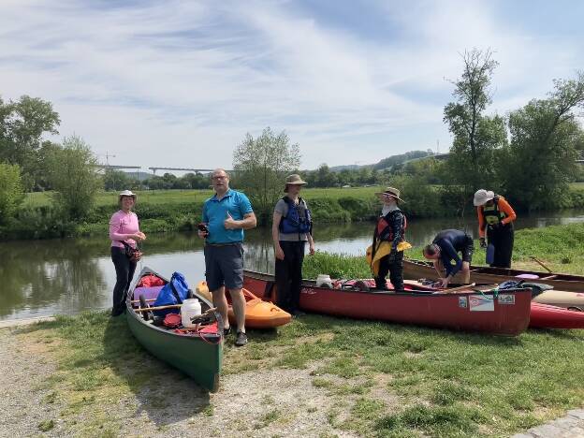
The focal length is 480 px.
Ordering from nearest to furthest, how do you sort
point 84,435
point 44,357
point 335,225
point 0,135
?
point 84,435 < point 44,357 < point 335,225 < point 0,135

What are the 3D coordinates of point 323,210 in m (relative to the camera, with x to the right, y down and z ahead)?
(2.37, -0.67, 36.53)

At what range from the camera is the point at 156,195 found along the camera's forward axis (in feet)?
152

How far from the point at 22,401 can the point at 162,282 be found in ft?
10.8

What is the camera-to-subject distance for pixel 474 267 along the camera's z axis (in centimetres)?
859

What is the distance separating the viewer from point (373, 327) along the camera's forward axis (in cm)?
596

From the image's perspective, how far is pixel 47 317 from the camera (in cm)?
767

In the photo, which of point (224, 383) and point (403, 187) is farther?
point (403, 187)

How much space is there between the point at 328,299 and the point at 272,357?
5.60ft

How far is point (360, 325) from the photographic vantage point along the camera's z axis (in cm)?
612

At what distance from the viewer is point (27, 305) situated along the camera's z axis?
39.1ft

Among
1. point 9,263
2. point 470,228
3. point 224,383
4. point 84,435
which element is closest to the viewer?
point 84,435

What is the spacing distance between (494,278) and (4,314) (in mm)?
10309

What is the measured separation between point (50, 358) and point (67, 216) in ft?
88.7

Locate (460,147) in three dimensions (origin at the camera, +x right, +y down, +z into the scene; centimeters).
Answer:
(1264, -536, 3619)

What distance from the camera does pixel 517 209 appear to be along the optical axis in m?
37.2

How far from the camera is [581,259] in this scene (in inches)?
449

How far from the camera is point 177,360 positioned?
4.76m

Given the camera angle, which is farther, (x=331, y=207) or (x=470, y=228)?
(x=331, y=207)

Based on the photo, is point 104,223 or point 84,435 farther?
point 104,223

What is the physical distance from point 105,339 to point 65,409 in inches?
78.9

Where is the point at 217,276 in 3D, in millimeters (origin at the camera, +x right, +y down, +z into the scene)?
(-842, 652, 5473)

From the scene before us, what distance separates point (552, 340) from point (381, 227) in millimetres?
2382
